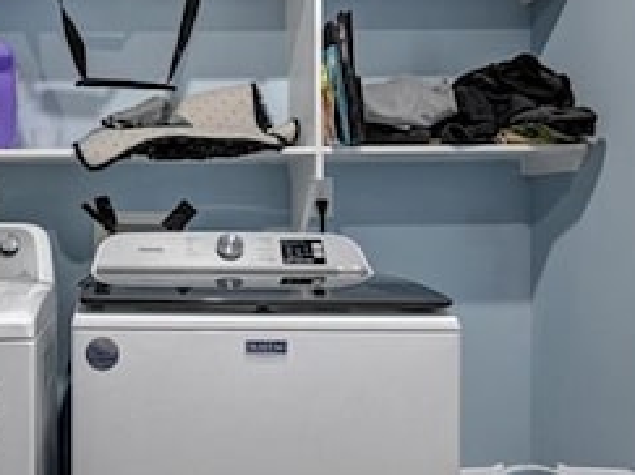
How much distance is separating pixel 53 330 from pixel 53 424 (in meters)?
0.25

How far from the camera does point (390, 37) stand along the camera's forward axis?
2.53 m

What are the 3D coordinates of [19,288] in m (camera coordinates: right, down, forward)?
(-0.62, 0.10, 1.89)

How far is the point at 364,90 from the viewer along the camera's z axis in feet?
7.39

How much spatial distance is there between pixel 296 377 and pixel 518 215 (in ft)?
3.69

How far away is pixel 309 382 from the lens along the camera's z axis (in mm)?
1648

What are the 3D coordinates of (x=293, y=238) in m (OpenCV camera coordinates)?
(-0.06, 0.00, 2.04)

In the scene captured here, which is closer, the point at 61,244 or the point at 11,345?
the point at 11,345

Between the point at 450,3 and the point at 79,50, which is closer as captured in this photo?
the point at 79,50

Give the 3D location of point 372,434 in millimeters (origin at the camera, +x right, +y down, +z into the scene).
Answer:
(91, 344, 1659)

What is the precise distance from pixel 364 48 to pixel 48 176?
0.88 meters

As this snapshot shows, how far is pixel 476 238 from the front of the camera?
2559 millimetres

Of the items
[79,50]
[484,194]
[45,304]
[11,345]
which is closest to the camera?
[11,345]

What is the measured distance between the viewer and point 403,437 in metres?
1.67

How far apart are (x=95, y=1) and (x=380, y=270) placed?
1.01 metres

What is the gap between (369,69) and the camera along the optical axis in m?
2.52

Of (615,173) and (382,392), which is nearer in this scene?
(382,392)

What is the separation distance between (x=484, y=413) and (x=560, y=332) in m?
0.29

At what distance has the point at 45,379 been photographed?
1.82 meters

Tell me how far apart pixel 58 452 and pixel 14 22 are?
1114mm

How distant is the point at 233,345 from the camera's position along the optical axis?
1631 millimetres

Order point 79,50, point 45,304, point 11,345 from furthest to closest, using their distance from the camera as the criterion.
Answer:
point 79,50, point 45,304, point 11,345

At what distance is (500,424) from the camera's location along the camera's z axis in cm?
255
